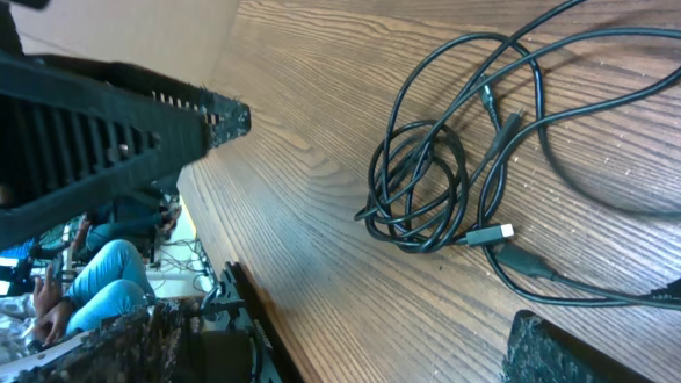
[request] Tell me if the surface at <136, 235> is nearer to the camera than 190 centimeters.
A. No B. Yes
[reply] A. No
[request] How much distance separates the camera from the surface at <210, 241>?
A. 64 centimeters B. 39 centimeters
[reply] A. 64 centimeters
[request] Judging by depth only, is the surface at <471, 63> nearer to the viewer than the surface at <45, 111>?
A. Yes B. No
[reply] B. No
[request] Is it more than 12 centimeters from the camera to the surface at <513, 43>?
A. Yes B. No
[reply] A. Yes
